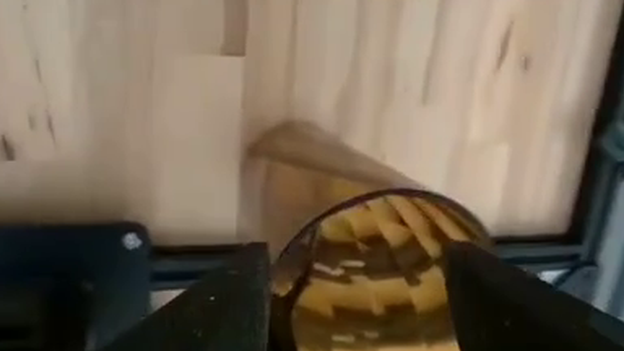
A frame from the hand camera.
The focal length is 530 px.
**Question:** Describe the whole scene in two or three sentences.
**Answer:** A translucent amber, cup-like object with a dark curved rim is at the bottom of the view, between two blurry dark gripper fingers. Behind it is a light wooden surface with visible grain and a few dark marks, edged by a black frame. Part of a black object with a small pale mark is at the lower left.

**Question:** From the camera's point of view, how much farther is the spot at <525, 160> than the spot at <13, 99> in cm? Round it. Answer in a sentence.
**Answer:** Measured from the camera, the spot at <525, 160> sits behind the spot at <13, 99> by 9 cm.

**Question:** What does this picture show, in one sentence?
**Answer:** A see-through amber object with a round rim sits between dark gripper fingers above a pale wooden surface.

**Question:** The amber tumbler at <377, 301> vs the spot at <7, 127>, which is nearer the lens? Answer in a sentence.
**Answer:** Of the amber tumbler at <377, 301> and the spot at <7, 127>, nearest the camera position is the amber tumbler at <377, 301>.

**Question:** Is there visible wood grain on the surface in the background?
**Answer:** Yes, there is.

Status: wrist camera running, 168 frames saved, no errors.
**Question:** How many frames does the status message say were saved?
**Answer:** 168 frames

**Question:** Under 31 cm from the camera, the spot at <413, 346>?
**Answer:** yep

